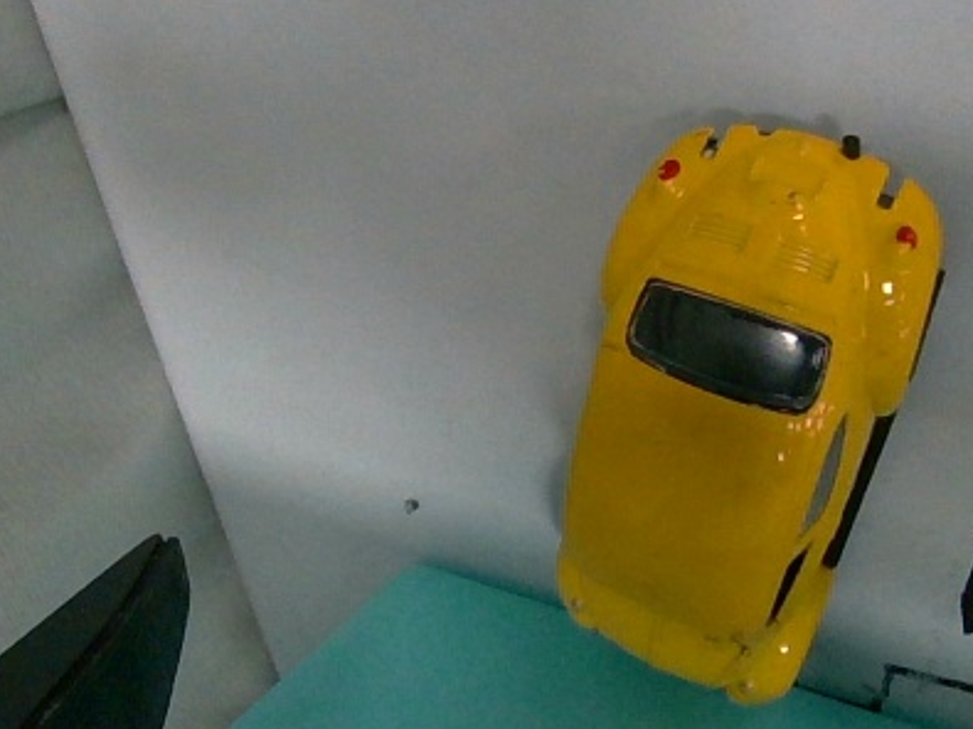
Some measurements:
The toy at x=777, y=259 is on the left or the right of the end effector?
right
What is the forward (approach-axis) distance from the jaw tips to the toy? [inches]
1.6
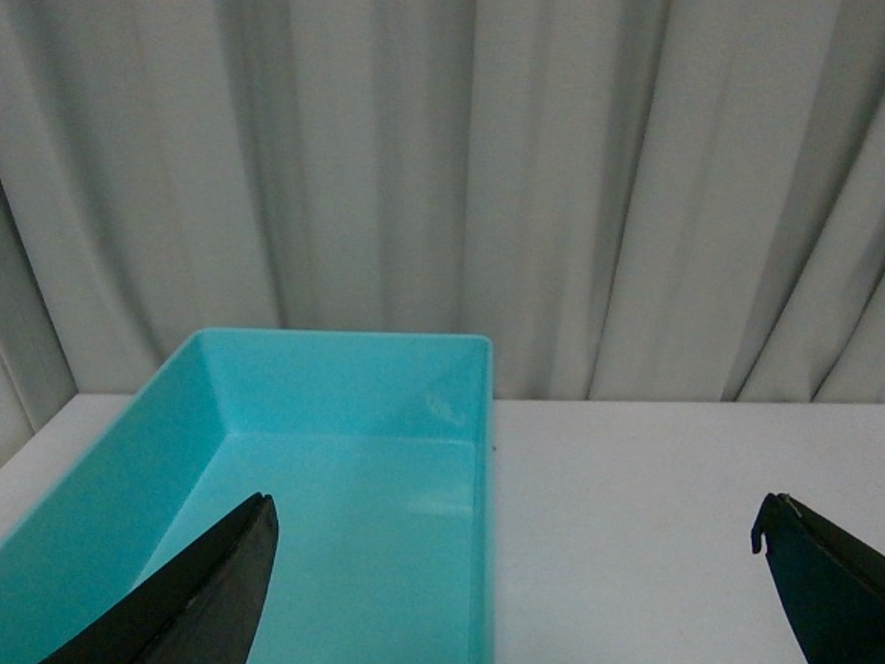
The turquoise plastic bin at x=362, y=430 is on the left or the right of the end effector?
left
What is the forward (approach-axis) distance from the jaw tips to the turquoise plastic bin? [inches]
13.8
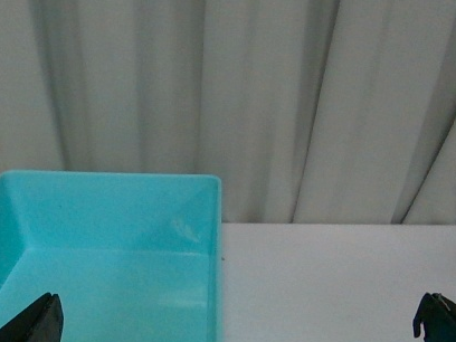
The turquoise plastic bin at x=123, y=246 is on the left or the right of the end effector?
left
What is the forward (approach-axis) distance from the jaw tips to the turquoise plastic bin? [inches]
13.9
